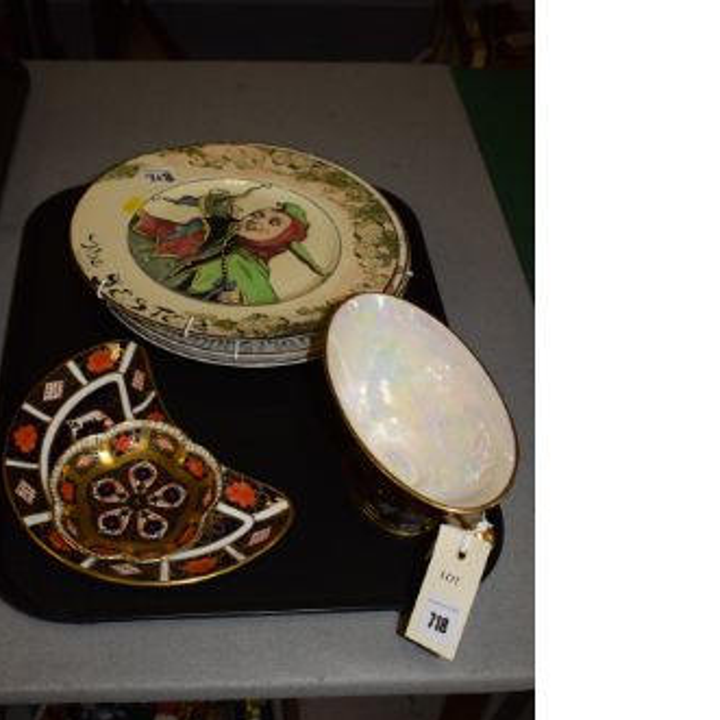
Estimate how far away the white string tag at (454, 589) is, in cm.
58.1
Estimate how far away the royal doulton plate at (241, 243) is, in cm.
78.5
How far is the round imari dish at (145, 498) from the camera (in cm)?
64.9
